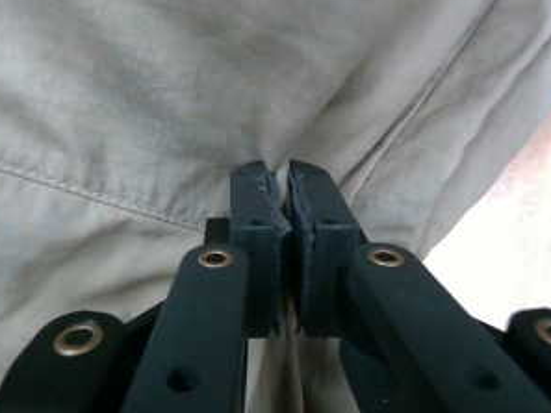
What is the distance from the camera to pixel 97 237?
0.115 meters

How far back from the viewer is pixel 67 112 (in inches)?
4.44

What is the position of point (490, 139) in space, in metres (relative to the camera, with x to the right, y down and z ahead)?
(0.059, -0.018, 0.115)

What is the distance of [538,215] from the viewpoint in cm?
12.2

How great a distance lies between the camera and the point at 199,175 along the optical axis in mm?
120

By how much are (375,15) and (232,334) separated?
0.314 ft

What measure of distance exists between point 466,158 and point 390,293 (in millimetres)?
63

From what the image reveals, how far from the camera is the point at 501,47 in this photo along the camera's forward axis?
0.389 ft

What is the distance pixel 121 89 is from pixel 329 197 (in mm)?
67

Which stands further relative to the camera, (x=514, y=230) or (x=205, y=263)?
(x=514, y=230)

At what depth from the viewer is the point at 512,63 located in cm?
11.7

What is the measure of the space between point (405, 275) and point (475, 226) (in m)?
0.051

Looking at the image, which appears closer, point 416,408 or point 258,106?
point 416,408

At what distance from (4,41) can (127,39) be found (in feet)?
0.117

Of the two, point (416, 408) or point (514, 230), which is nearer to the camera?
point (416, 408)

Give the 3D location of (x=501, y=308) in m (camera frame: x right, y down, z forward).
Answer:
(0.062, 0.028, 0.114)

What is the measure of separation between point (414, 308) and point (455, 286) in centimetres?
6.1

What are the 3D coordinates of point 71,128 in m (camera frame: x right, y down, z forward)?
(-0.060, -0.023, 0.114)

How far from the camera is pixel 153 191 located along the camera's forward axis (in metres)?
0.117

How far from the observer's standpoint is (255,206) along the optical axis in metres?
0.092

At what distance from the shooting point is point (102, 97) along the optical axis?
0.113m
